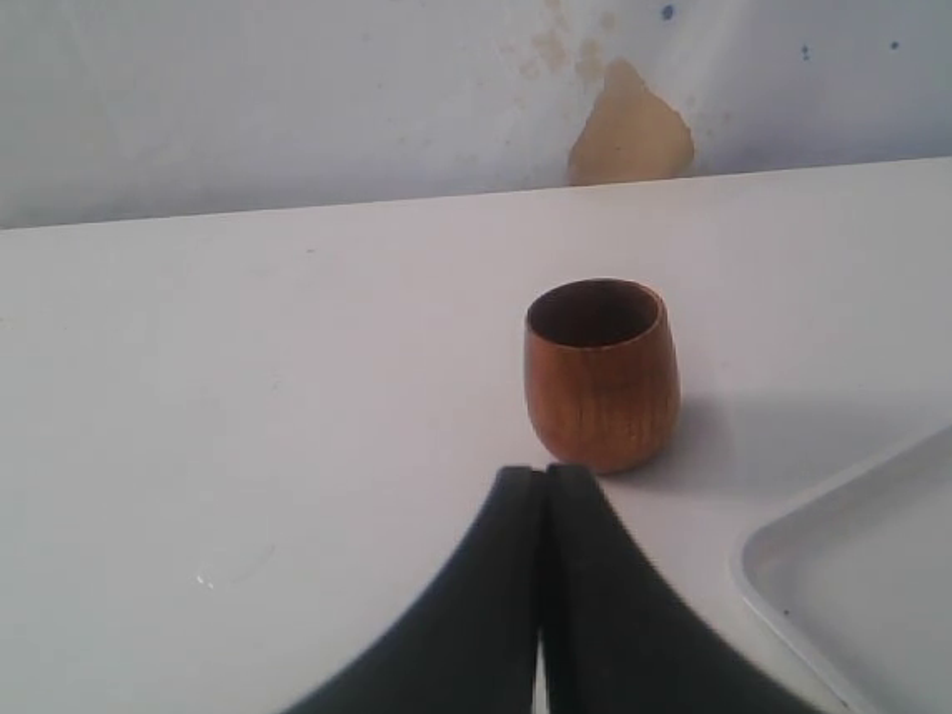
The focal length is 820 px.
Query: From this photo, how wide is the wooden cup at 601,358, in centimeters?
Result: 7.2cm.
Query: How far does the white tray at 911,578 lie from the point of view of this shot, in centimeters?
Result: 32.3cm.
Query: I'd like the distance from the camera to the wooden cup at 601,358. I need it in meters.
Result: 0.357m.
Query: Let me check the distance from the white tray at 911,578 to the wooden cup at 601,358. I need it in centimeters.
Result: 14.8cm.
